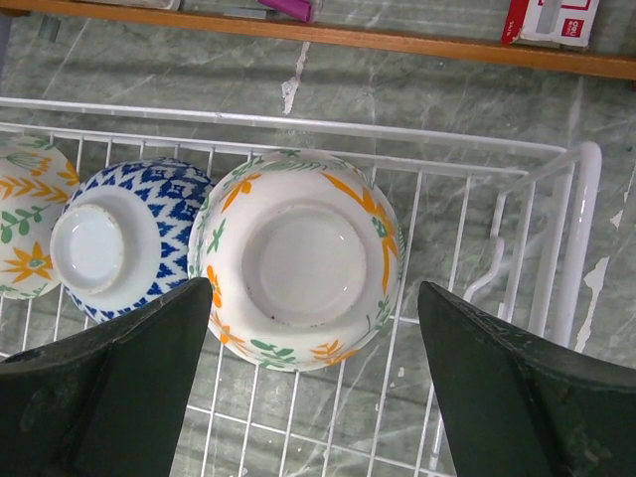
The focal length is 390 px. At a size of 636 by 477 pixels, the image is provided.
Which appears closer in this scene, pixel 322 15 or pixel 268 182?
pixel 268 182

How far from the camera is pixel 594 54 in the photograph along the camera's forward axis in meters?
0.233

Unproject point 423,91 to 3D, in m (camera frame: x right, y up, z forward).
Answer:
(0.072, 0.100, 0.261)

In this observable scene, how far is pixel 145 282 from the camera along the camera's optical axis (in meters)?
0.202

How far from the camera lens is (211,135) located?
0.980 feet

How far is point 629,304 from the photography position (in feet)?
0.762

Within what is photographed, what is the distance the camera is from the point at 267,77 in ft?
0.943

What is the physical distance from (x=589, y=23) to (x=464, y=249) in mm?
146

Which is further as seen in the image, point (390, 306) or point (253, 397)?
point (253, 397)

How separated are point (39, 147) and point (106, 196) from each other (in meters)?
0.112

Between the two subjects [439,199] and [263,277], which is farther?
[439,199]

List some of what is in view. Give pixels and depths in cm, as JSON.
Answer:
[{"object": "floral bowl", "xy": [26, 229], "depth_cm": 24.3}]

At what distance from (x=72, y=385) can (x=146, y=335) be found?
29mm

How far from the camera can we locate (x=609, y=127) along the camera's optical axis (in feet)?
0.769

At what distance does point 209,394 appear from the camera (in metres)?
0.300

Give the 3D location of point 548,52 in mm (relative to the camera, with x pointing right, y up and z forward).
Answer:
(131, 107, 218)

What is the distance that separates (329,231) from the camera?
0.168 m

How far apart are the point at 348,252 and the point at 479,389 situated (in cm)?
8.4
